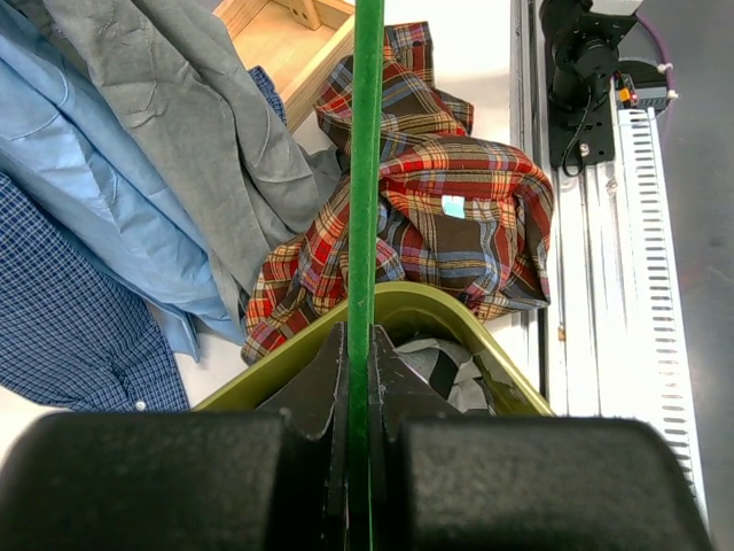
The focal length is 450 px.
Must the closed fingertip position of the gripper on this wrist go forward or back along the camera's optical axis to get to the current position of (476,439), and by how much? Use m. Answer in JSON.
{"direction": "back", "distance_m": 0.116}

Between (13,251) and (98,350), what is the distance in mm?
162

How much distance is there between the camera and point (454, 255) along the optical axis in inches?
15.13

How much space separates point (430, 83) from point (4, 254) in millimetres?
513

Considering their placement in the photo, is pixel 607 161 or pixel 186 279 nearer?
pixel 186 279

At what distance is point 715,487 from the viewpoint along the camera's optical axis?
1.298 ft

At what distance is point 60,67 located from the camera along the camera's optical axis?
0.29 metres

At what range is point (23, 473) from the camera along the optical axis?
0.104ft

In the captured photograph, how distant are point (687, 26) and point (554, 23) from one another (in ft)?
0.77

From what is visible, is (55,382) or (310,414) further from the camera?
(55,382)

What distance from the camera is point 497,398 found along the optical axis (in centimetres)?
38.9

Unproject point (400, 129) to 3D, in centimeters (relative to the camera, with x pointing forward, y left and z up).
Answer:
(48.5, -3.5, 16.4)

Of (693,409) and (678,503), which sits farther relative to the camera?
(693,409)

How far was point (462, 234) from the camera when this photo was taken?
1.290ft

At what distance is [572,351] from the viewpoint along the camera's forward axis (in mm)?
461

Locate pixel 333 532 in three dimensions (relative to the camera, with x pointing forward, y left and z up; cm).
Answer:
(6.8, 0.5, -3.9)

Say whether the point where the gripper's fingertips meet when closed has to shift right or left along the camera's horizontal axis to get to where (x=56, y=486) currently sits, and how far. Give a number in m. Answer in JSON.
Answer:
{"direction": "left", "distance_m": 0.020}

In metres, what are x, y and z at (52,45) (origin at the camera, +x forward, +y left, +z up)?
(0.287, 0.205, 0.152)

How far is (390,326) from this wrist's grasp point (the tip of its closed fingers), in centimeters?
26.0

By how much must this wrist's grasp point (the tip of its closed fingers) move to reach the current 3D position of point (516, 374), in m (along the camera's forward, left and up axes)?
(0.159, -0.104, -0.046)

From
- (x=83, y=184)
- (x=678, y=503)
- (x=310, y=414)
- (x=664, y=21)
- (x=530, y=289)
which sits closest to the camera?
(x=678, y=503)

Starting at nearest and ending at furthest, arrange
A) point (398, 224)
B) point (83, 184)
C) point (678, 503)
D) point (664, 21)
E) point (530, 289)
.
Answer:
point (678, 503) < point (83, 184) < point (398, 224) < point (530, 289) < point (664, 21)

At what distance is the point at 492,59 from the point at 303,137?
0.28 m

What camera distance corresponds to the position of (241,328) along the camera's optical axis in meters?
0.48

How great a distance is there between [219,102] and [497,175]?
0.25 m

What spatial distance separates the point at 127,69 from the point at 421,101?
0.32 m

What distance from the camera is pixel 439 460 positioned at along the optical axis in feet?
0.10
